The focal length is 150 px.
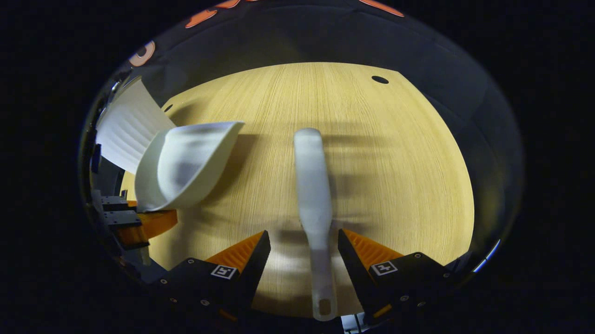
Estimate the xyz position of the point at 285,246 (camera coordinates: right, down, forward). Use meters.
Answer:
(-0.015, 0.094, 0.145)

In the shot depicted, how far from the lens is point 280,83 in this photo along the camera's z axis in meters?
0.287

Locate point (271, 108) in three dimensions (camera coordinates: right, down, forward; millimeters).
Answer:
(-49, -128, 244)

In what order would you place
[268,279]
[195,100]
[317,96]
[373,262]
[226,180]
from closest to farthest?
[373,262]
[268,279]
[226,180]
[317,96]
[195,100]

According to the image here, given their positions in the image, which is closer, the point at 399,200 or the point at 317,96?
the point at 399,200

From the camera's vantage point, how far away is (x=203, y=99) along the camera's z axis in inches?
12.67

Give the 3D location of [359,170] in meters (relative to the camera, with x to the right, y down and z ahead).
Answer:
(0.075, 0.000, 0.174)

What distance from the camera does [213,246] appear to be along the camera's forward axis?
0.491 ft

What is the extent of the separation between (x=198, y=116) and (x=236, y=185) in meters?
0.253

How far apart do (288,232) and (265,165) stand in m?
0.100

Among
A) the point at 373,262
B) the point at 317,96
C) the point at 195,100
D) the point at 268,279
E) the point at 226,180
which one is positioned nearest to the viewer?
the point at 373,262

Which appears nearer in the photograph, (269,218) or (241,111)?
(269,218)

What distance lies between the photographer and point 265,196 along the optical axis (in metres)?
0.174

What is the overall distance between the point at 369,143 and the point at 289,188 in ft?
0.427

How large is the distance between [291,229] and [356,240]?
7.2cm

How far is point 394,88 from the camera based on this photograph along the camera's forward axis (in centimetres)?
24.9

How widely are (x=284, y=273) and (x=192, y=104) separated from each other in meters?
0.507

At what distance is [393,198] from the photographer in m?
0.152

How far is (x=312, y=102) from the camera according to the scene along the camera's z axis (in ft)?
0.786

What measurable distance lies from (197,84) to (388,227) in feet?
2.473

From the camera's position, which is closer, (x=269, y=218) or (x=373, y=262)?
(x=373, y=262)

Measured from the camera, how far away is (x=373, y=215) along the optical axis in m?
0.147

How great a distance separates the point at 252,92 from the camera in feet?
0.933
